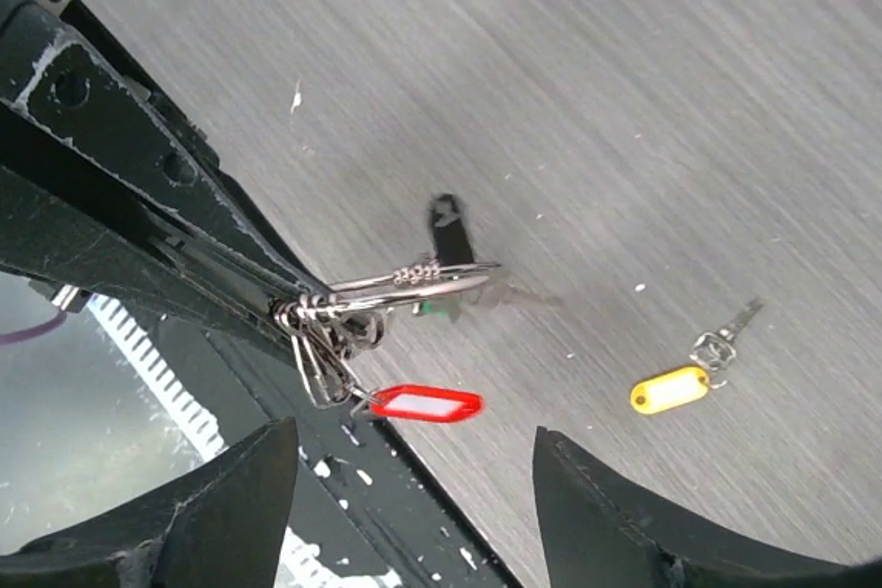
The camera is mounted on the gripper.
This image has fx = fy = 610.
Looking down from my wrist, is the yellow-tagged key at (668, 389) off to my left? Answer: No
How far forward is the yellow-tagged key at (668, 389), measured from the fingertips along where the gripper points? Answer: 0.153m
